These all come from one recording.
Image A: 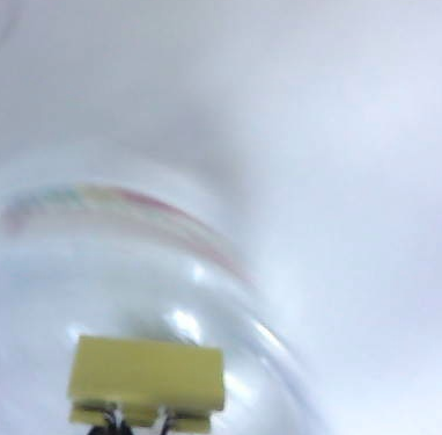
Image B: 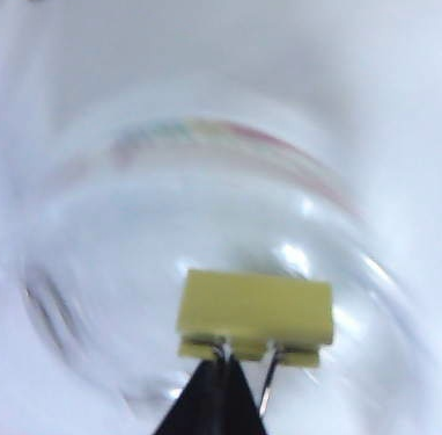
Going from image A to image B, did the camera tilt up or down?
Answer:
down
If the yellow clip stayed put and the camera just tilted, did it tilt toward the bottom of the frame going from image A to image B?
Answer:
yes
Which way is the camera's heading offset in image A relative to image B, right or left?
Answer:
right
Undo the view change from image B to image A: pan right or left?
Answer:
left
